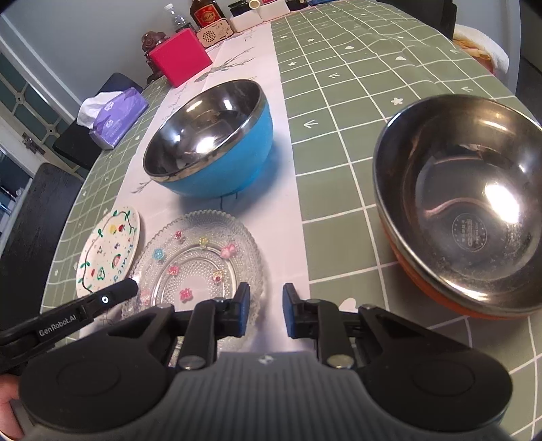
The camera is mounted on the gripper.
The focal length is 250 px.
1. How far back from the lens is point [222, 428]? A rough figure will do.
4cm
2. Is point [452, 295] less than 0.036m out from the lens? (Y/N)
N
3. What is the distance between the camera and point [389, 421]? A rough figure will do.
3cm
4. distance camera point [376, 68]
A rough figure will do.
26cm
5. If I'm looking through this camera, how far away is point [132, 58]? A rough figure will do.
75cm
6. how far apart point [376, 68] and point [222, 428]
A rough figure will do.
36cm
